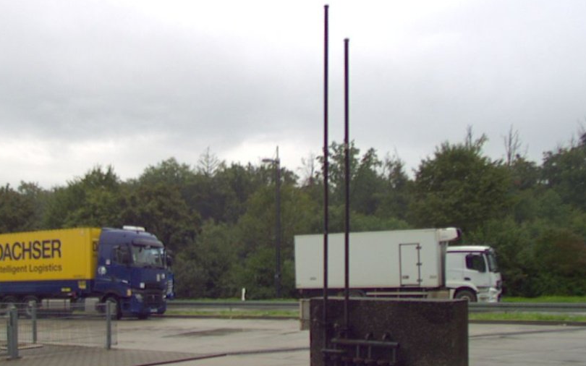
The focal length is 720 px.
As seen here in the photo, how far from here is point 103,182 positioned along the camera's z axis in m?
55.1

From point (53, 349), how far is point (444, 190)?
36.5 metres

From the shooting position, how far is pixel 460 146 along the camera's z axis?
47.7 meters

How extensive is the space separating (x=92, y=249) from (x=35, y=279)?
3.53 metres

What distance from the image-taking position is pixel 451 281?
120ft

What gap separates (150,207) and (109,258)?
71.5 feet

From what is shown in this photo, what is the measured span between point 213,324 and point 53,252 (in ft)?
29.4

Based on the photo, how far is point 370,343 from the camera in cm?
1024

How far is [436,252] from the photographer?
3691 centimetres

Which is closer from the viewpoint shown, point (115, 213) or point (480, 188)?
point (480, 188)

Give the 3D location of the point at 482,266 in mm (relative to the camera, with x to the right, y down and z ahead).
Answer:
(8810, 3918, 36014)

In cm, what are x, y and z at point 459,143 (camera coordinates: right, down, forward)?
(1000, -221, 4747)

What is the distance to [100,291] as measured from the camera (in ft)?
98.6

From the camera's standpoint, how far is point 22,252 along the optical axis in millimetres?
32131

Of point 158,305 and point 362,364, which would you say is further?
point 158,305

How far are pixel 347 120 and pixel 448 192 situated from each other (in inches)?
1422

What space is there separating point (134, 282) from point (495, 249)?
2233cm

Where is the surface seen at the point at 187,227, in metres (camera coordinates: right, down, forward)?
(-8.08, 3.19, 54.68)

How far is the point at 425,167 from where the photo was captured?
47.5 metres

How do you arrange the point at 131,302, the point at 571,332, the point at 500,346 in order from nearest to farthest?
the point at 500,346 → the point at 571,332 → the point at 131,302

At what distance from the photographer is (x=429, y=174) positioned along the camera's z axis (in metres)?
47.3

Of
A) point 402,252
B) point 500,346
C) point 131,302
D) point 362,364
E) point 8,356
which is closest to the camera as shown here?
point 362,364

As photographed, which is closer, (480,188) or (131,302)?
(131,302)
